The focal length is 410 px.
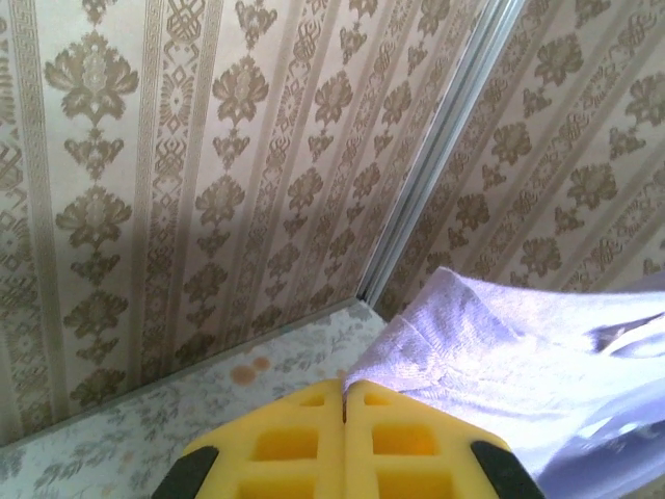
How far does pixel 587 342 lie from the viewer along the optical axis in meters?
0.113

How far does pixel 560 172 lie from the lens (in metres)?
0.630

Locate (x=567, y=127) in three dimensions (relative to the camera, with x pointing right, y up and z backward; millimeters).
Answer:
(352, 187, -610)

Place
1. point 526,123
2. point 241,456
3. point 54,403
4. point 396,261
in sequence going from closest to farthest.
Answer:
point 241,456 → point 54,403 → point 526,123 → point 396,261

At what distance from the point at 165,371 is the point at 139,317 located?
0.474ft

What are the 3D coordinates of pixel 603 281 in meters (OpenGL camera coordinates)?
(0.412, -0.048, -0.619)

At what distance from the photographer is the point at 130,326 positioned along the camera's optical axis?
1.699ft

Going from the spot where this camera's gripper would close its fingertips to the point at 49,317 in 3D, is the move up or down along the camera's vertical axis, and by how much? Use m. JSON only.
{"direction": "down", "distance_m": 0.038}

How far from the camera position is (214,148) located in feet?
1.459

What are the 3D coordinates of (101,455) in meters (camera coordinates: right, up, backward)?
(-0.290, -0.254, -0.495)

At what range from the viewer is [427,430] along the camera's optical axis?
2.73 inches

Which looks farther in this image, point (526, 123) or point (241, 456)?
point (526, 123)

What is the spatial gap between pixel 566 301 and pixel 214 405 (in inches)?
23.01

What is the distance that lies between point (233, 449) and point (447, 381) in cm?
5.5

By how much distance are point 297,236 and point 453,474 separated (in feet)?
1.977

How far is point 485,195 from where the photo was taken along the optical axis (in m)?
0.721

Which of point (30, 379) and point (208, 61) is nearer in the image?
point (208, 61)

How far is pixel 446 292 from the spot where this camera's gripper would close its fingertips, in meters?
0.035

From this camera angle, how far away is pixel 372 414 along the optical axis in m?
0.073

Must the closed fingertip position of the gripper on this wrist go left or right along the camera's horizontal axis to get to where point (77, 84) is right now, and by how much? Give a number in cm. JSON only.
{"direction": "left", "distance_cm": 20.9}

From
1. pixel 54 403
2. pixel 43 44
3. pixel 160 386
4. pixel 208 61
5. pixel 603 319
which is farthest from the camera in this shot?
pixel 160 386

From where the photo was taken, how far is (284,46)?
0.426m

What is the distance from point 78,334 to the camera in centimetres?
46.7

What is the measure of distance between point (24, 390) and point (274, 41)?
18.97 inches

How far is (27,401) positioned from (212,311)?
242 mm

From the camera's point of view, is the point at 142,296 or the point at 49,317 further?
the point at 142,296

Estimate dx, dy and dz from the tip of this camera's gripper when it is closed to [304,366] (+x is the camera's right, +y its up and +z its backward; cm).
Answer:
(-5.6, -16.9, -61.4)
